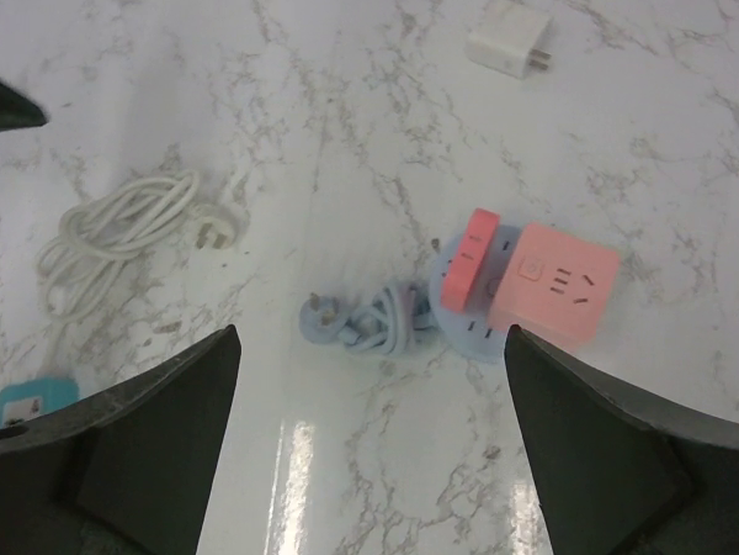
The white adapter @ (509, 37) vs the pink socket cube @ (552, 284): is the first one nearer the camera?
nope
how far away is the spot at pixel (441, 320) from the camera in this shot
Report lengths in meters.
0.345 meters
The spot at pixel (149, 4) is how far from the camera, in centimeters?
54.5 centimeters
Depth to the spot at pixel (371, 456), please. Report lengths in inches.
14.0 inches
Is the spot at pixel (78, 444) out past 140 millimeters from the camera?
nope
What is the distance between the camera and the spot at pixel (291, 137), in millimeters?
454 millimeters
